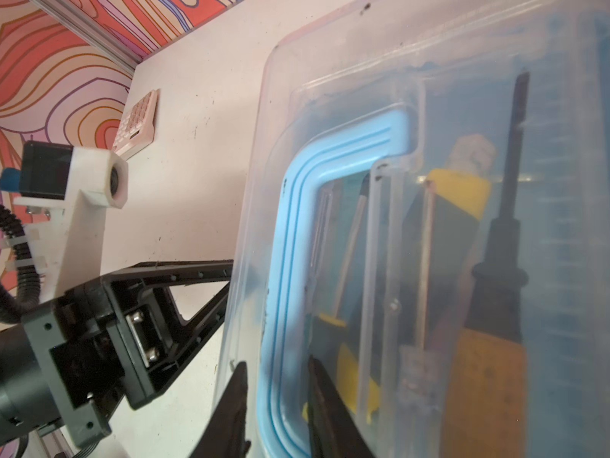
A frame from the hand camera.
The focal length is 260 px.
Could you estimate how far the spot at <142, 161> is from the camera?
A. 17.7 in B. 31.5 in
A.
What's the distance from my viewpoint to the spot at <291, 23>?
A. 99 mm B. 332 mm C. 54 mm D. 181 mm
B.
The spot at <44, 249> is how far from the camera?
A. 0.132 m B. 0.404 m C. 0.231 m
A.
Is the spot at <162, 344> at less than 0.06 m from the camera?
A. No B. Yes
A.
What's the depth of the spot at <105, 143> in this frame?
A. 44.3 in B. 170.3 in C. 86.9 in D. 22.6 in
D.
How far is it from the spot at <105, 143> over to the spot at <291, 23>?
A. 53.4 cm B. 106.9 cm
A.
